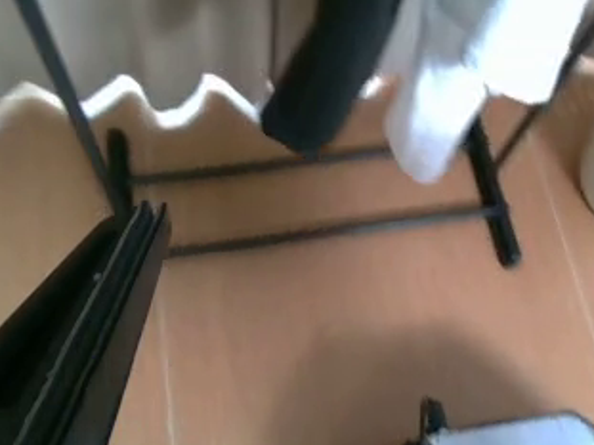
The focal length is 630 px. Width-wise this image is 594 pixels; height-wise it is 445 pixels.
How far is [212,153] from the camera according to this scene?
4.397ft

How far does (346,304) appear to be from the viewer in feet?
3.971

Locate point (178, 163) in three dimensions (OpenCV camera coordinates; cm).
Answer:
(-24.7, -12.4, 133.2)

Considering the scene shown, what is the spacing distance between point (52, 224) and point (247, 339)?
0.466 meters

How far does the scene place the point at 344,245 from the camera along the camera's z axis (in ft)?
4.140

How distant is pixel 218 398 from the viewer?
1141 mm

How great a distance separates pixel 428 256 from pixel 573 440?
1.563 feet

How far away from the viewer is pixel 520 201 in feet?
4.294

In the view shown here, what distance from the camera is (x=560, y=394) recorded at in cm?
113.6

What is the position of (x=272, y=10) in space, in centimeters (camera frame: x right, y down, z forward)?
(-4.3, -38.3, 113.6)

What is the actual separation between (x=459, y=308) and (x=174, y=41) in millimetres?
750

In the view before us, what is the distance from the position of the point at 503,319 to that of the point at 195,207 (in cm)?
66.3

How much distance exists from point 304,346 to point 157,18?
65.0cm

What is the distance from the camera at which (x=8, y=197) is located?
1311 mm

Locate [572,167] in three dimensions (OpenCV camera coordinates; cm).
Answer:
(61.6, -12.5, 134.1)

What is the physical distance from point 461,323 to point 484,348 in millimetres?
65

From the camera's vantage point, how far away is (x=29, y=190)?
4.329 ft

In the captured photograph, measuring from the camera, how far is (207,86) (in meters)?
1.383
